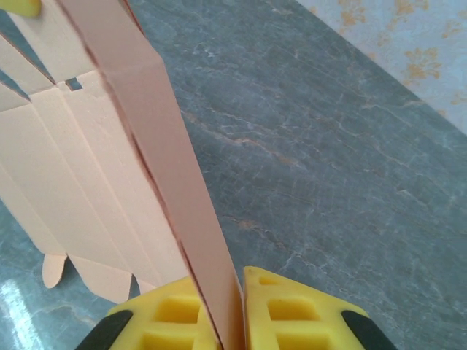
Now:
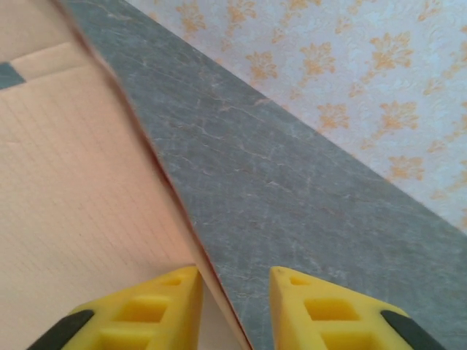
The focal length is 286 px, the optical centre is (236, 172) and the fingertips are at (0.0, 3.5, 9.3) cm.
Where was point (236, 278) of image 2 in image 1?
[341, 273]
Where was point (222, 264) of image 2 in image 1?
[330, 255]
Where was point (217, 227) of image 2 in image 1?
[333, 220]
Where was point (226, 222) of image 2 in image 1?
[344, 217]
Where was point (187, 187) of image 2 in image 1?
[312, 175]
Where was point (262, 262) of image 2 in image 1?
[373, 268]
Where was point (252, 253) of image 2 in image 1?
[364, 255]
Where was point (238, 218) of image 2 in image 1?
[357, 217]
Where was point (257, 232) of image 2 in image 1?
[374, 237]
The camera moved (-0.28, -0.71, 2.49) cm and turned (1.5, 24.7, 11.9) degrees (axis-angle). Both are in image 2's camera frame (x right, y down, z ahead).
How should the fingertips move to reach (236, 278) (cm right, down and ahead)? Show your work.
Same point in image 1: (341, 273)
Lens distortion: small
With the camera's turn undone = (341, 273) rotated by (-1.5, -24.7, -11.9) degrees = (232, 264)
Parallax in y = 264 - 278 = -14 px
Pixels from centre = 264 - 172 = 92 px
Depth = (focal length × move down - pixels from centre × move ahead) / parallax = (286 × (-0.71) - 92 × 2.49) / (-14) = (-203.06 - 229.08) / (-14) = -432.14 / (-14) = 30.9 cm
Right of the camera = (x - centre x) × depth / focal length = (236 - 236) × 30.9 / 286 = 0.0 cm
Down from the camera = (y - centre y) × depth / focal length = (278 - 172) × 30.9 / 286 = 11.5 cm
From the fingertips = (right, down, depth) - fingertips = (0.0, 11.5, 30.9) - (0.0, 3.5, 9.3) = (0.0, 8.0, 21.6) cm
If I closed now, would that point be between the fingertips? no
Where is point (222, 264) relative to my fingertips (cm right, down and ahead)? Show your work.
Same point in image 1: (330, 255)
Lens distortion: small
With the camera's turn undone = (330, 255) rotated by (-1.5, -24.7, -11.9) degrees = (219, 251)
Parallax in y = 251 - 264 = -13 px
Pixels from centre = 251 - 172 = 79 px
Depth = (focal length × move down - pixels from centre × move ahead) / parallax = (286 × (-0.71) - 79 × 2.49) / (-13) = (-203.06 - 196.71) / (-13) = -399.77 / (-13) = 30.8 cm
Right of the camera = (x - centre x) × depth / focal length = (222 - 236) × 30.8 / 286 = -1.5 cm
Down from the camera = (y - centre y) × depth / focal length = (264 - 172) × 30.8 / 286 = 9.9 cm
From the fingertips = (right, down, depth) - fingertips = (-1.5, 9.9, 30.8) - (0.0, 3.5, 9.3) = (-1.5, 6.4, 21.5) cm
If I closed now, would that point be between the fingertips? no
